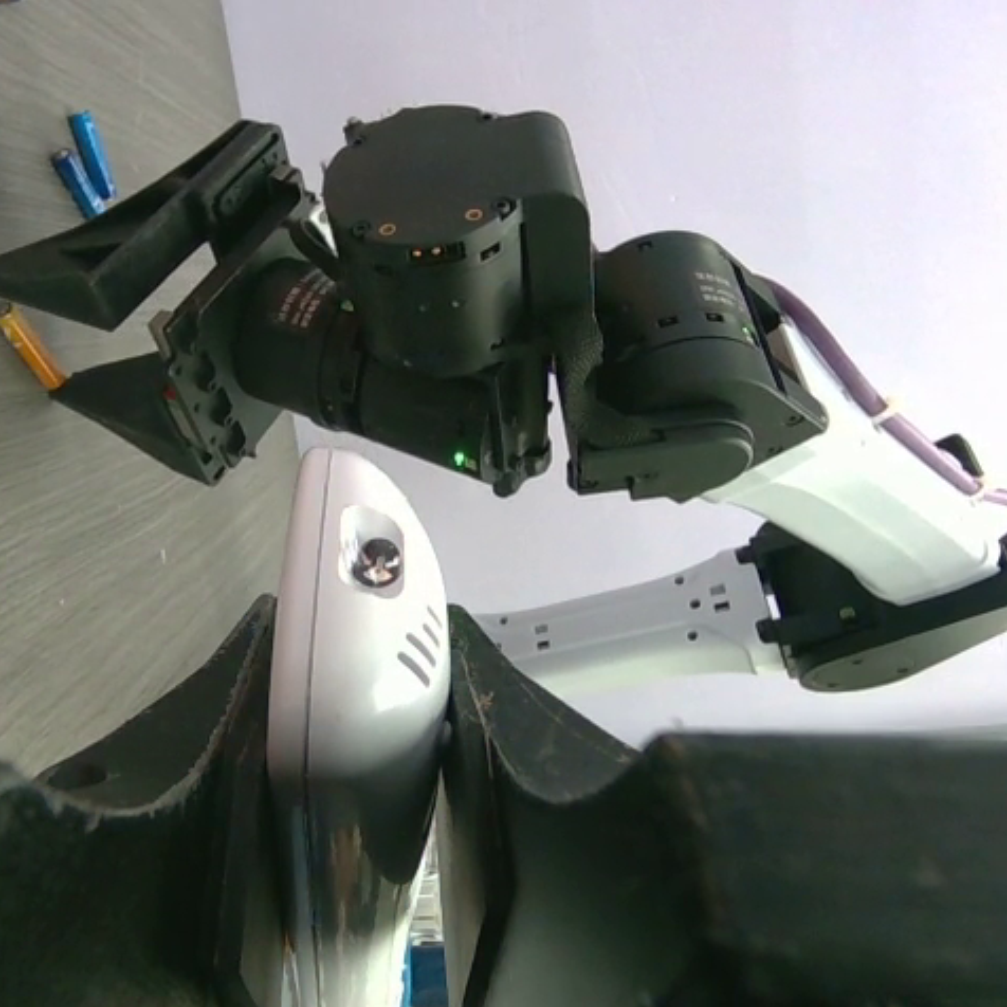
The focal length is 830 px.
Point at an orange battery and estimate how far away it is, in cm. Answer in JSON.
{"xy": [9, 320], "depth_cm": 33.4}
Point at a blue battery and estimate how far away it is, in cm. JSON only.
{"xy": [79, 123], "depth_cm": 41.5}
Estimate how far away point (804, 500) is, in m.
0.327
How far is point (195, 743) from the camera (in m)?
0.081
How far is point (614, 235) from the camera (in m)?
0.764
